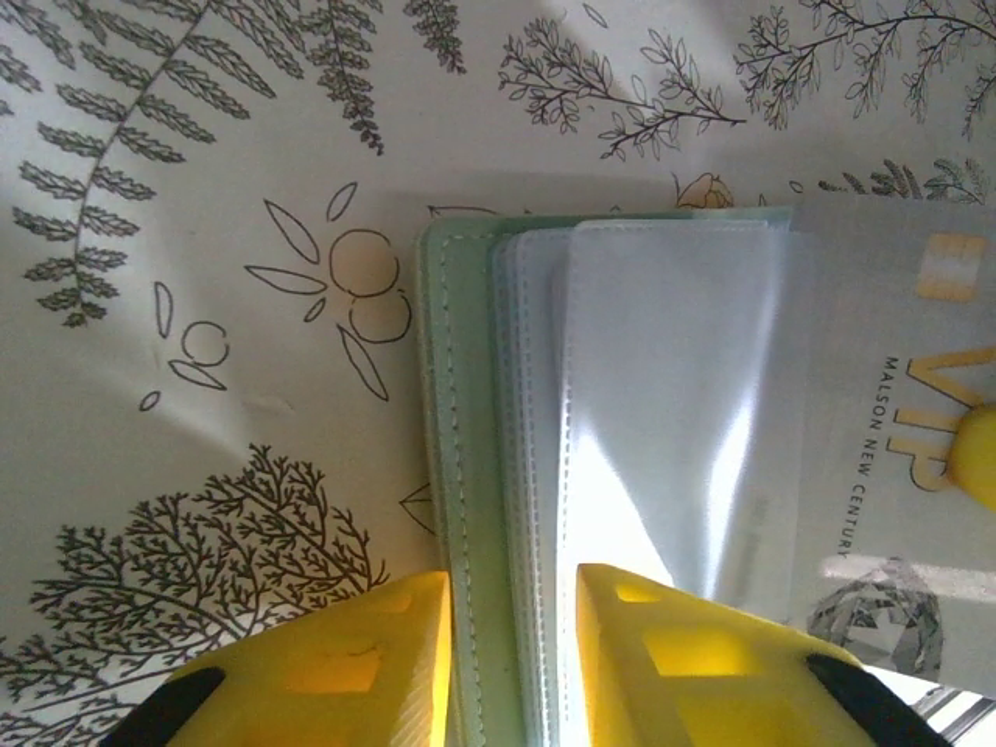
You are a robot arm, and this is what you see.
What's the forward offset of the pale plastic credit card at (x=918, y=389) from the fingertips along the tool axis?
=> Around 3.8 cm
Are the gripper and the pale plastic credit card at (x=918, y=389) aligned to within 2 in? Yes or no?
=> No
